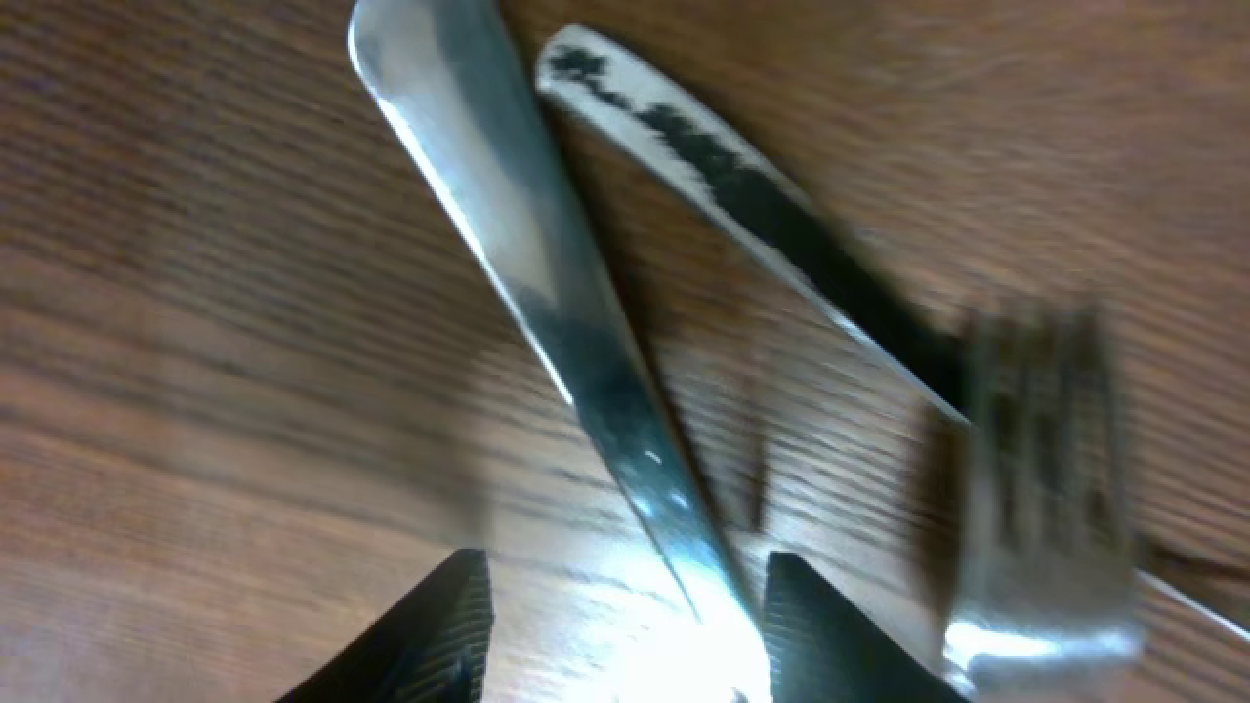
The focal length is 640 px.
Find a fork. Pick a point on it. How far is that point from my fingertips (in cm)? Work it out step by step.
Where the fingertips would meet: at (618, 581), depth ≈ 9.5 cm
Fork: at (1043, 627), depth ≈ 10.4 cm
Ahead = object depth - fingertip depth = 10.4 - 9.5 = 0.9 cm
Right of the fingertips ≈ 7.1 cm
Down from the fingertips ≈ 1.1 cm
Straight-line distance = √(ahead² + right² + down²) = √(0.9² + 7.1² + 1.1²) = 7.2 cm
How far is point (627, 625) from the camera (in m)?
0.111
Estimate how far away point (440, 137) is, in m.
0.082
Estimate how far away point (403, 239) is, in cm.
8.7
